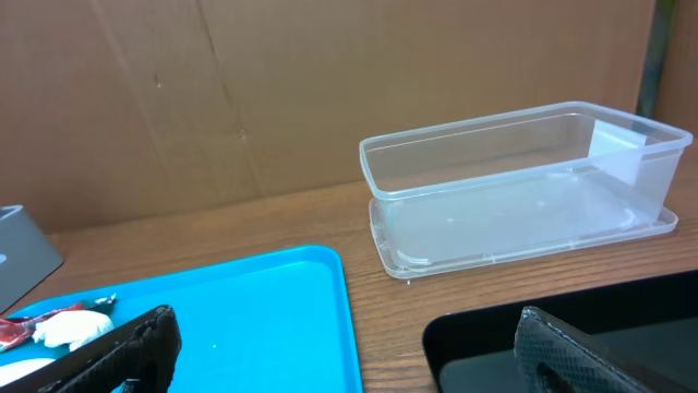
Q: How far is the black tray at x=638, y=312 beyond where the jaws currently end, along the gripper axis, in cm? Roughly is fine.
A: The black tray at x=638, y=312: 14 cm.
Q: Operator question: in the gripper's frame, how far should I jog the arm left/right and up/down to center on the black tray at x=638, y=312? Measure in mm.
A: You'd move 230 mm to the right and 128 mm down.
